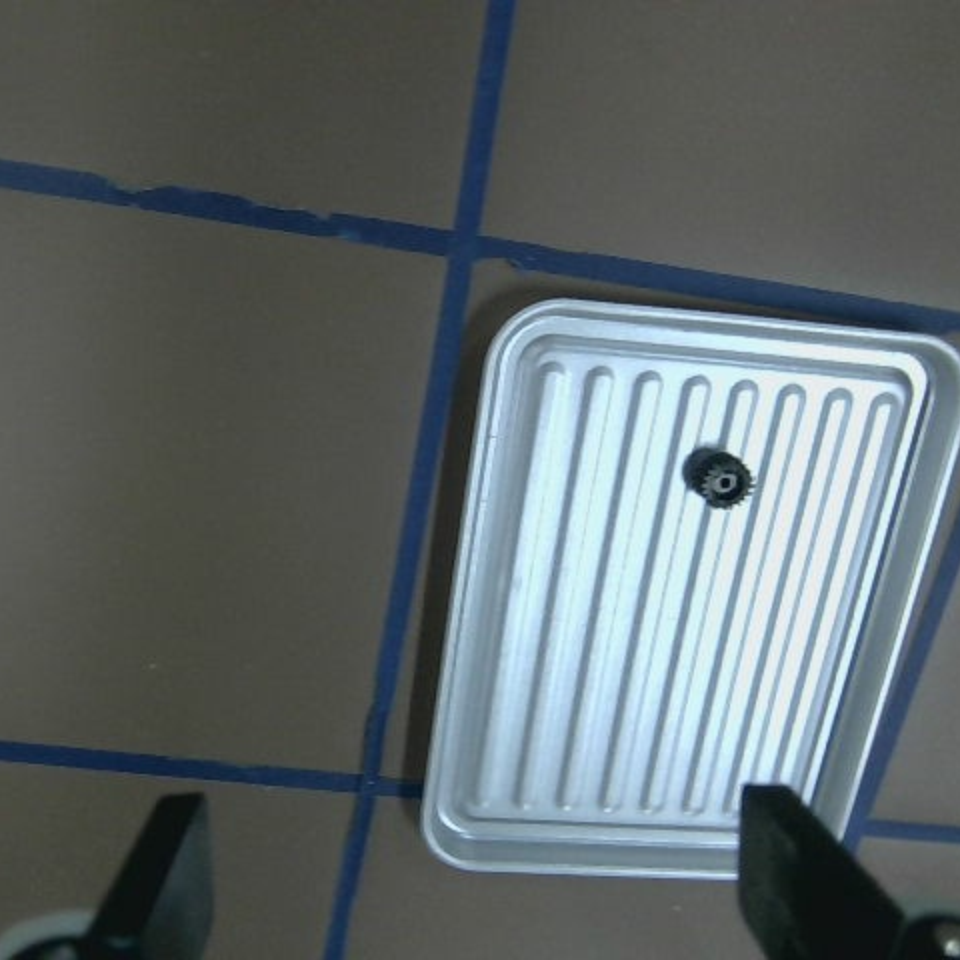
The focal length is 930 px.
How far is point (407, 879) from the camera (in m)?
0.44
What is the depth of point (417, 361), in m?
0.37
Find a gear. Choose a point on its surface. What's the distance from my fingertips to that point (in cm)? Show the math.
Where the fingertips would meet: pixel (468, 814), depth ≈ 16.0 cm
Gear: pixel (719, 475), depth ≈ 37.9 cm
Forward = object depth − fingertip depth = 37.9 − 16.0 = 21.9 cm
Right of the fingertips ≈ 11.8 cm
Down from the fingertips ≈ -6.0 cm
Total distance = √(forward² + right² + down²) = √(21.9² + 11.8² + (-6.0)²) = 25.6 cm
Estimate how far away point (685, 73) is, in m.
0.34
